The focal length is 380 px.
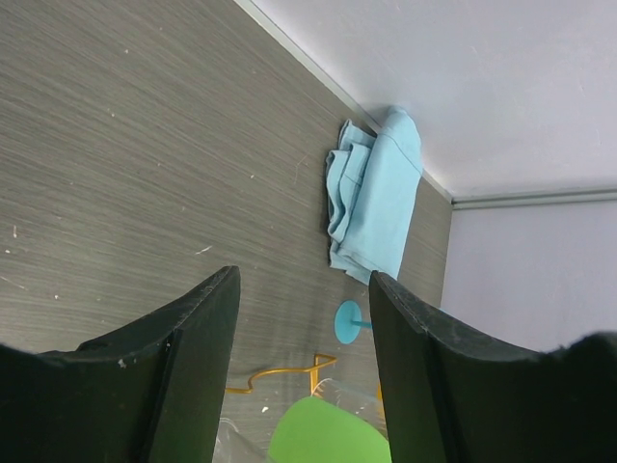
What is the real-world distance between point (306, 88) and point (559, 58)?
0.367 m

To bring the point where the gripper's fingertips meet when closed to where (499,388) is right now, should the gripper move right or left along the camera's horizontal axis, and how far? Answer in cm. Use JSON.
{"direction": "right", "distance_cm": 2.8}

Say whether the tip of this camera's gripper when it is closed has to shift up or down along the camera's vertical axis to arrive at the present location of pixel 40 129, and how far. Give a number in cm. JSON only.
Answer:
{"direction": "up", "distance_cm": 11.1}

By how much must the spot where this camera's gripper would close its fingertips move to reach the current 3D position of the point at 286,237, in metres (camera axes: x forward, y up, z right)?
(0.412, 0.010, -0.030)

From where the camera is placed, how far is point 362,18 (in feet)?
1.752

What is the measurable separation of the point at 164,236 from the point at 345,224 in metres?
0.294

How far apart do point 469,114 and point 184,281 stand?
572mm

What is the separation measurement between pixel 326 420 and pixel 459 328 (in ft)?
0.825

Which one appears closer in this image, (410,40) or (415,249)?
(410,40)

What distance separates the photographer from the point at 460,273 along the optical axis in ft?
3.232

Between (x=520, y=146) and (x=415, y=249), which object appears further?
(x=415, y=249)

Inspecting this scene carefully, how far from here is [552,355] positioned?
0.041 meters

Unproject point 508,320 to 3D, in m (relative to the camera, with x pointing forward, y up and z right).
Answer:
(0.874, -0.204, 0.466)

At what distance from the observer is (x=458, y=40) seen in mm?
537

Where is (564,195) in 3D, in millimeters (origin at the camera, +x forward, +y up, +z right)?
(870, 88, 595)

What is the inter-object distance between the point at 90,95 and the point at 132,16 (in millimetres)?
106

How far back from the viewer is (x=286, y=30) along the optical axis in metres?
0.580

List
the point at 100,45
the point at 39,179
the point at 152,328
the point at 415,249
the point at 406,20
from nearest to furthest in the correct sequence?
the point at 152,328, the point at 39,179, the point at 100,45, the point at 406,20, the point at 415,249

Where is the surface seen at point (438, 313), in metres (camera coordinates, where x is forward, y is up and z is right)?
(0.098, -0.021, 0.034)

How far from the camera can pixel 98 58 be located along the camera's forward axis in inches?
14.86

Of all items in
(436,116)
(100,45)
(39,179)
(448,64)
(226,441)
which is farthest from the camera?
(436,116)

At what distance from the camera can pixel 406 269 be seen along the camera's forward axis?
815 mm

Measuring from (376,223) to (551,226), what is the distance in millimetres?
517

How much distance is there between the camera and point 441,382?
0.071 meters

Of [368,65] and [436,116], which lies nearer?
[368,65]

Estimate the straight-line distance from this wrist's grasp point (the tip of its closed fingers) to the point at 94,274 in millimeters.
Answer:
306

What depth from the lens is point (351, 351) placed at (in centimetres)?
66.8
